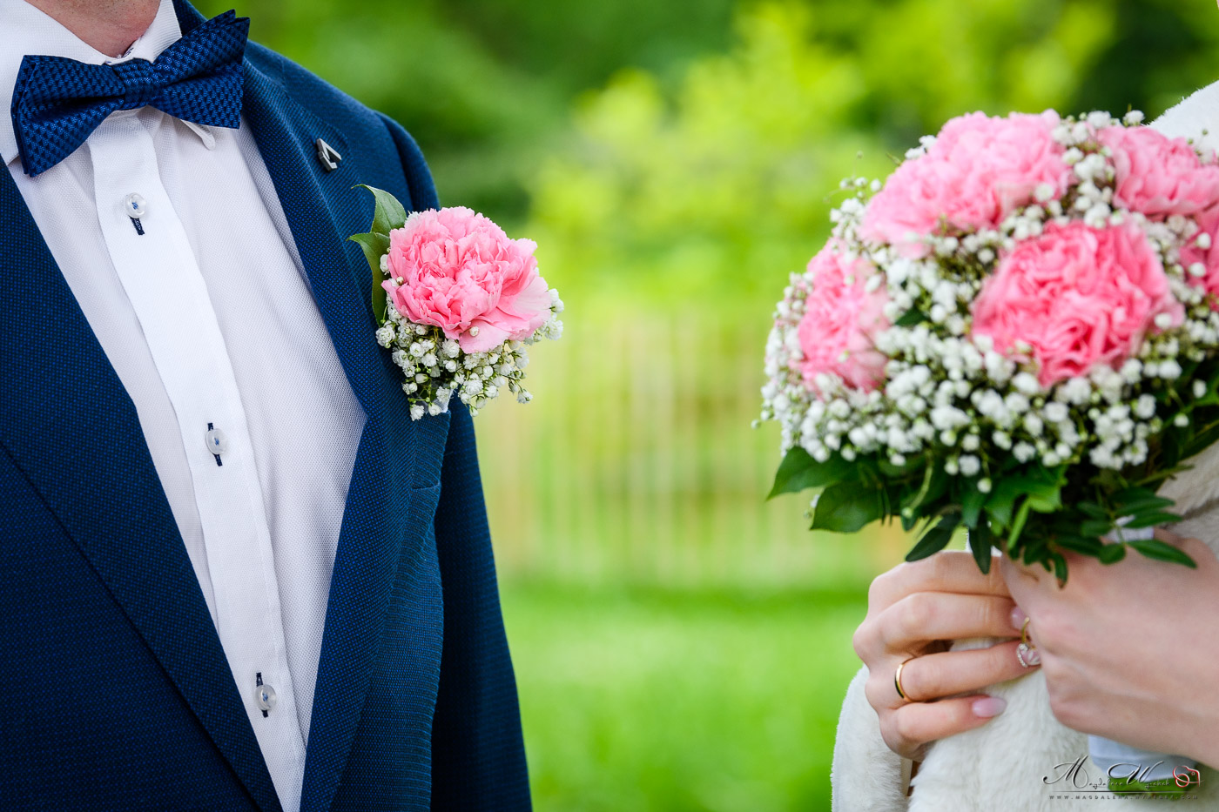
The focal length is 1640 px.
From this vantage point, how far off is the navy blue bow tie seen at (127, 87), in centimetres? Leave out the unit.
77.6

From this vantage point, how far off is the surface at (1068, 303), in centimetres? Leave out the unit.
61.8

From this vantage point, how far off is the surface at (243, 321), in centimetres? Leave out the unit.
79.2

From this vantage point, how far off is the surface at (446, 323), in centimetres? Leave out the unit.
78.0

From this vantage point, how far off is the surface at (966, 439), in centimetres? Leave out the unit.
63.0

